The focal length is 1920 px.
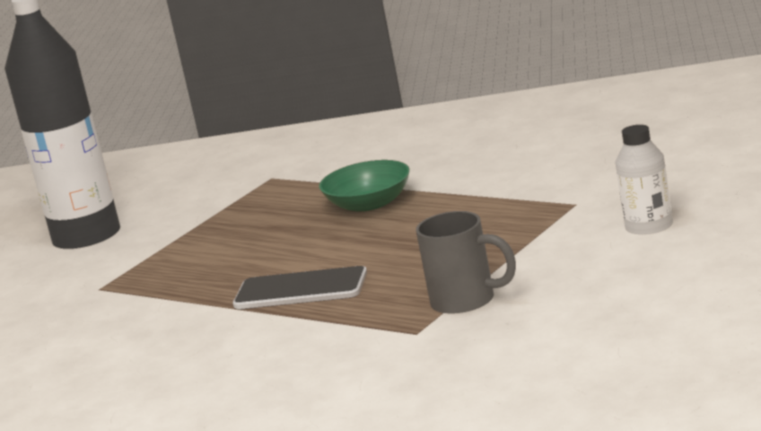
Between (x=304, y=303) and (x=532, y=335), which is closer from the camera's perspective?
(x=532, y=335)

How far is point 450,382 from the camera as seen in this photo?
1860 millimetres

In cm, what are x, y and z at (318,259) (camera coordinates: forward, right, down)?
(220.1, -7.1, 5.1)

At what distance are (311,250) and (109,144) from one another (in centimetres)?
288.5

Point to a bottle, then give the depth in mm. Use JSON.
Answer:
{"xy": [59, 132], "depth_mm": 2321}

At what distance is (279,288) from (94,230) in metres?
0.352

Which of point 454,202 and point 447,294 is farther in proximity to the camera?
point 454,202

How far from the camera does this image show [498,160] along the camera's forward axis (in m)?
2.388

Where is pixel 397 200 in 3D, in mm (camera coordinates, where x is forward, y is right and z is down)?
(2324, 21, -18)

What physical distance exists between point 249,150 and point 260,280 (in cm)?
47.1

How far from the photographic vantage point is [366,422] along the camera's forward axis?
5.963ft

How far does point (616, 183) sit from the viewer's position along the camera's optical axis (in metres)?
2.247

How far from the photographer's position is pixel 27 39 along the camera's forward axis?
90.38 inches

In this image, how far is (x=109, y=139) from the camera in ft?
16.640

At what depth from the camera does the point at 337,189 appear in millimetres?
2353

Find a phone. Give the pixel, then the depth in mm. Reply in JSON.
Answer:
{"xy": [301, 287], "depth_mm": 2116}

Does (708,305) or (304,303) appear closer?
(708,305)

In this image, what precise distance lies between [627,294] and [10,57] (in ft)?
2.696

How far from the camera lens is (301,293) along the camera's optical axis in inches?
82.77
